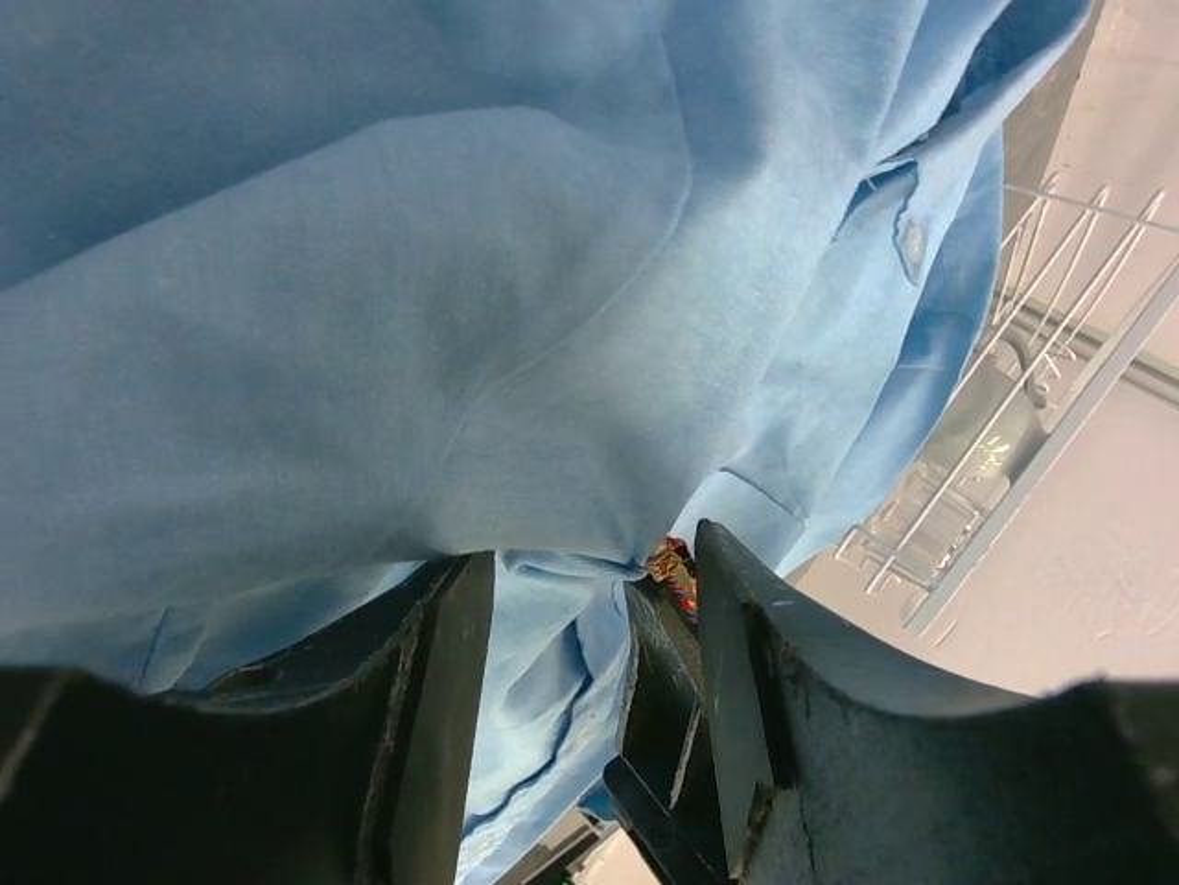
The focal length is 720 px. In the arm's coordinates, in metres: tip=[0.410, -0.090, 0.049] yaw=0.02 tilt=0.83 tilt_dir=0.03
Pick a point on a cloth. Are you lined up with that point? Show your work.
Cloth: pixel (382, 284)
Going straight down, the gripper lands at: (585, 531)
Error right in the image ≈ -0.021 m
Error up in the image ≈ 0.064 m
Image right, in the arm's axes = (cos(yaw), sin(yaw)) = (cos(0.02), sin(0.02)) = (1.000, 0.020)
Image up, in the arm's axes = (-sin(yaw), cos(yaw)) = (-0.020, 1.000)
Move = error right × image right + error up × image up = -0.021 × (1.000, 0.020) + 0.064 × (-0.020, 1.000) = (-0.022, 0.064) m
Goal = tip + move = (0.410, -0.090) + (-0.022, 0.064) = (0.388, -0.026) m
Distance to move = √((-0.022)² + 0.064²) = 0.068 m
Lined up (within 0.02 m)? 0.068 ≥ 0.02, so no
